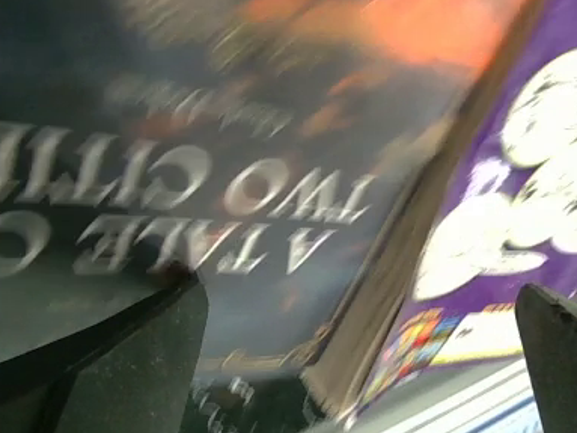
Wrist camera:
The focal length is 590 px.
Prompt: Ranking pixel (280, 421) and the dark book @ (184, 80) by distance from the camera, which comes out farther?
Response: Pixel (280, 421).

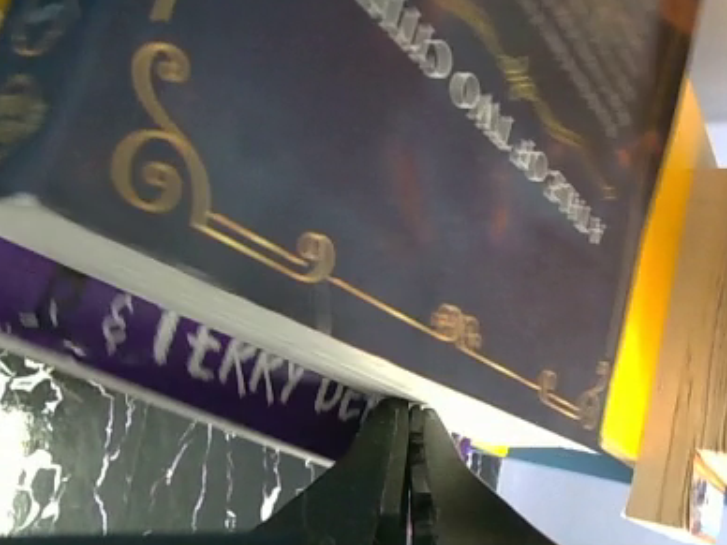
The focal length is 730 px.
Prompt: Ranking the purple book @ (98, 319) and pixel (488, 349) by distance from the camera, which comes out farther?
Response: Pixel (488, 349).

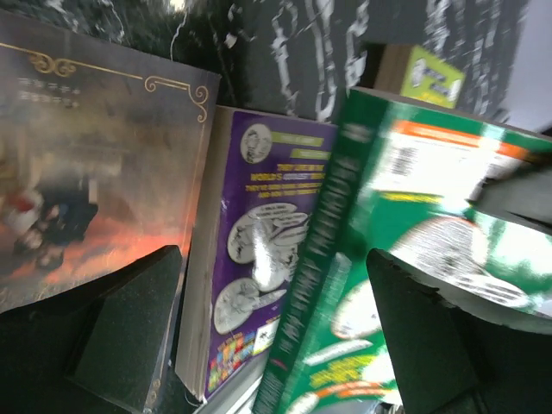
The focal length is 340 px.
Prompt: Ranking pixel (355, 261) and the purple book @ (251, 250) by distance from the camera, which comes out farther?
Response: The purple book @ (251, 250).

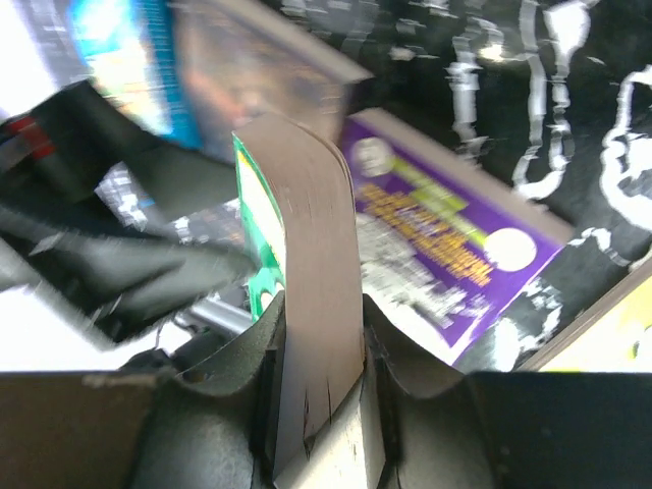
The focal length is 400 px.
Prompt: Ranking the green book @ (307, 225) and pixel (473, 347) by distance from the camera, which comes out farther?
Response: Pixel (473, 347).

